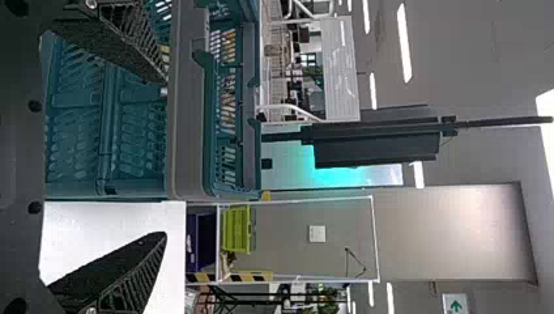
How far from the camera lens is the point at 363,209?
2236 millimetres

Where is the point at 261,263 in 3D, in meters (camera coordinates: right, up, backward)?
(-0.154, -0.865, -2.273)

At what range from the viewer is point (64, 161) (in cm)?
36.6

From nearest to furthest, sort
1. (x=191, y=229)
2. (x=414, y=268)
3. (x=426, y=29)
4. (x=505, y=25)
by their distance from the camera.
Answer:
(x=191, y=229) → (x=414, y=268) → (x=505, y=25) → (x=426, y=29)

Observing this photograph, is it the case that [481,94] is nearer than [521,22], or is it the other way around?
[521,22]

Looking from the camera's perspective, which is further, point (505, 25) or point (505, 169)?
point (505, 25)

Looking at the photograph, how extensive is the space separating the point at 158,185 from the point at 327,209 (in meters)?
2.046

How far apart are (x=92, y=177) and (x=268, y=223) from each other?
204.5cm

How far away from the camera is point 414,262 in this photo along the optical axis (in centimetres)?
212.7

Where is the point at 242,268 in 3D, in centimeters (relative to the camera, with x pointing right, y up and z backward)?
(-31.4, -91.5, -229.2)

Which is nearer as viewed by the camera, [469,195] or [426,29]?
[469,195]

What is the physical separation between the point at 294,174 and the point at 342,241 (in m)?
0.653

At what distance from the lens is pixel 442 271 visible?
2089 millimetres

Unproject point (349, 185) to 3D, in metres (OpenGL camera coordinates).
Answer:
(0.554, -0.238, -2.305)

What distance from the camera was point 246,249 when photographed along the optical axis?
1989 mm

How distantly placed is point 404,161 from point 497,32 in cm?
198.7

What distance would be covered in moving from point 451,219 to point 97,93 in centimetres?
241.2

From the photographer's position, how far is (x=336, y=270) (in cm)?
217.8

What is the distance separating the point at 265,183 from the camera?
240.8 centimetres

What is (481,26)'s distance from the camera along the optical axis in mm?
2867

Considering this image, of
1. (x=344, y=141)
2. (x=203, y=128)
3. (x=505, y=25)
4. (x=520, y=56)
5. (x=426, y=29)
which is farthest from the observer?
(x=426, y=29)

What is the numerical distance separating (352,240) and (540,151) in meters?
1.462

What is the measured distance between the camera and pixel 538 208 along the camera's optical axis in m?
1.973
